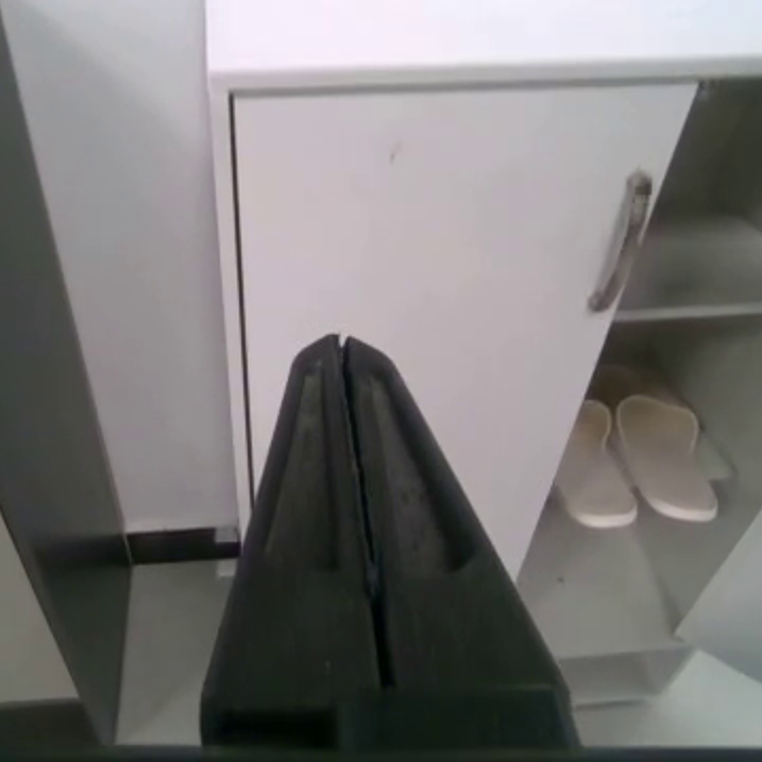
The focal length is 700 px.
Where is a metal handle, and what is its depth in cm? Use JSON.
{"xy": [633, 212], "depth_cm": 38.5}
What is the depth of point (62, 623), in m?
0.63
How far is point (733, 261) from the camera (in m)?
0.59
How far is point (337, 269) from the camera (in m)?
0.39
